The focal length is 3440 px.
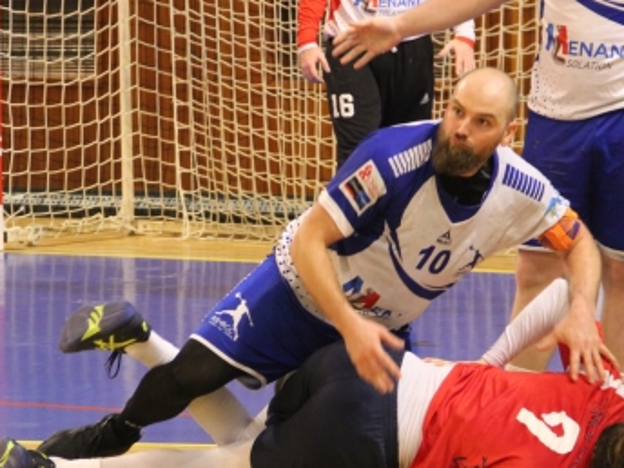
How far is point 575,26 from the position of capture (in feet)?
33.3

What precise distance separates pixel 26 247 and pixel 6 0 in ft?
16.4

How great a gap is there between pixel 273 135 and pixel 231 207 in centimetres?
75

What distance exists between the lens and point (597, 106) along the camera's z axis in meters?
10.1

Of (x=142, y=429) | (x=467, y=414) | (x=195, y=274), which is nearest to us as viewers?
(x=467, y=414)

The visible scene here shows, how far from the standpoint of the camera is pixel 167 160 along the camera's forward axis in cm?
2499

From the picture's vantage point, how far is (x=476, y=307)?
1618 cm

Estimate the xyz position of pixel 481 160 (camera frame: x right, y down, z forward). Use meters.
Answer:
(0.43, -0.19, 8.67)

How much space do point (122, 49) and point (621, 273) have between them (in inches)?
486

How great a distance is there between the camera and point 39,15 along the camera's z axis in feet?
80.5

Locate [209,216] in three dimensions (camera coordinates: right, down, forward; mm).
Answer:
(-699, -118, 23461)

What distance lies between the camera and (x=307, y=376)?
353 inches

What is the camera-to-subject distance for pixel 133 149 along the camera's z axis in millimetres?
24983

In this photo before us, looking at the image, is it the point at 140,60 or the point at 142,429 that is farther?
the point at 140,60

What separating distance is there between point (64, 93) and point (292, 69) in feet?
8.67

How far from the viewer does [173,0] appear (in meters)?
24.5

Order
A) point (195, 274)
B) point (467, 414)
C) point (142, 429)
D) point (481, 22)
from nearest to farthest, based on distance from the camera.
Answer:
point (467, 414)
point (142, 429)
point (195, 274)
point (481, 22)

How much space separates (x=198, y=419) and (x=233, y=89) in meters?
13.7

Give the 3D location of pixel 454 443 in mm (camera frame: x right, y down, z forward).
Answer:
(357, 526, 8640)

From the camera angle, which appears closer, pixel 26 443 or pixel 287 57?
pixel 26 443

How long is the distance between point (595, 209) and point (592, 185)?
8 cm

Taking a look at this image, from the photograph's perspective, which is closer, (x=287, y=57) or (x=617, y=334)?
(x=617, y=334)

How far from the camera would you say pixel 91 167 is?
2460 centimetres
